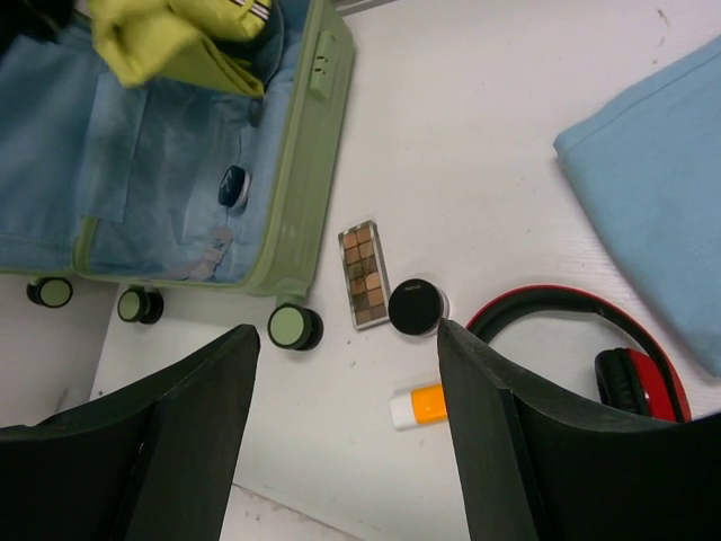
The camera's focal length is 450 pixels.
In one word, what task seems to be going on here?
Packing
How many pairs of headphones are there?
One pair
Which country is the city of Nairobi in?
Nairobi is in Kenya.
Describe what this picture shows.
A gripper is above a white surface with an open green suitcase lined in blue, a folded blue cloth, red and black headphones, a makeup palette and a few small containers.
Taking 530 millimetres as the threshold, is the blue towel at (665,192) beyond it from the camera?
No
